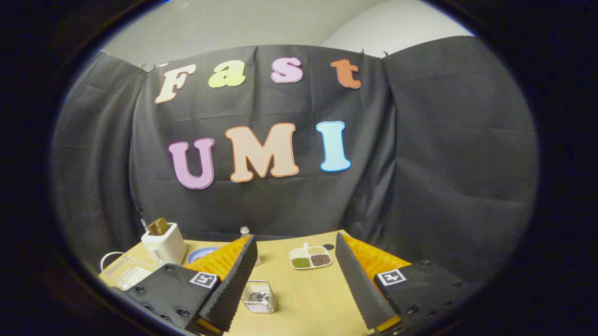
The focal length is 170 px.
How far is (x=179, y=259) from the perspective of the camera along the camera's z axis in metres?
0.442

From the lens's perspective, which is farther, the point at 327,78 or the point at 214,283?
the point at 327,78

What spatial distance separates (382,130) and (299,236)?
0.869 m

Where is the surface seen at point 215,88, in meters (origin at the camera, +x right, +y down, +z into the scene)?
(-0.500, -0.548, 0.803)

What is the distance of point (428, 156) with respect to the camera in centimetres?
66.0

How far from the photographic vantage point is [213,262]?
8.5 cm

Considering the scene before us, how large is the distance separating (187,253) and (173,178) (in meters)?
0.508

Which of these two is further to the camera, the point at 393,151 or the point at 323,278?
the point at 393,151

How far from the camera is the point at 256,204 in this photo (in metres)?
0.862

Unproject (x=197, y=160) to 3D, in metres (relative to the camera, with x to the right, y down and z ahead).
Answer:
(-0.567, -0.051, 0.811)

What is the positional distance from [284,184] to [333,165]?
28.5 cm

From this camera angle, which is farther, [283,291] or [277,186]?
[277,186]

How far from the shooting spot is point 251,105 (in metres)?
0.837

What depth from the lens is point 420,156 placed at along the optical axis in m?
0.711

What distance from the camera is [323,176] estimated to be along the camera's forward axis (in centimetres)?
88.7

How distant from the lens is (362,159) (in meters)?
0.873

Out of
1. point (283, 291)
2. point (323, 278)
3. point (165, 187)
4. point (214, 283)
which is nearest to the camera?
point (214, 283)

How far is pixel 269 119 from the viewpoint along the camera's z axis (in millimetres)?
853

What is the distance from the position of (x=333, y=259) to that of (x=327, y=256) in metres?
0.032

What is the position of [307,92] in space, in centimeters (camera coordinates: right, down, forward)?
(4.6, -50.0, 87.0)

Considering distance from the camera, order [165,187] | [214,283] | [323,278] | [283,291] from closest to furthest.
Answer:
[214,283] < [283,291] < [323,278] < [165,187]

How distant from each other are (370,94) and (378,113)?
0.160 meters

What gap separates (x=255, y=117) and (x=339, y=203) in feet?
2.325
